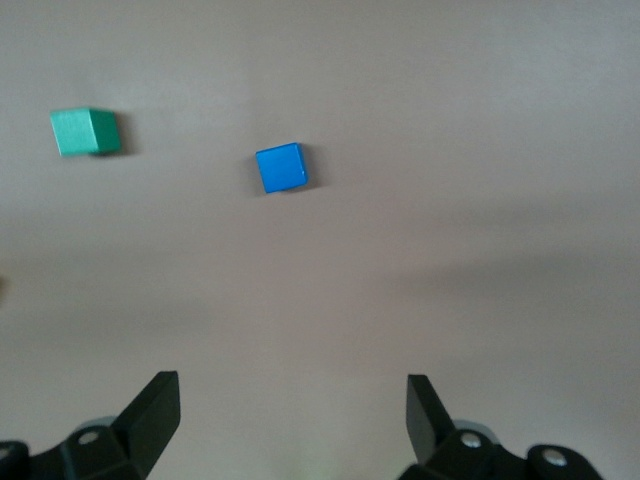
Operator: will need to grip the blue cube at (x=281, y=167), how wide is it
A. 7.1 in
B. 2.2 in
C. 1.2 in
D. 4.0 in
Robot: B
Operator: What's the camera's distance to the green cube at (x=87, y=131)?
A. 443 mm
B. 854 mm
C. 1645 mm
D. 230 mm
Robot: A
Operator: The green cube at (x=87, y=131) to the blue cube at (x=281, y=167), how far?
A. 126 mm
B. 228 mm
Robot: B
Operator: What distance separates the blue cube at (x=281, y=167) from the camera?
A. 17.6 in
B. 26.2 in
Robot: A
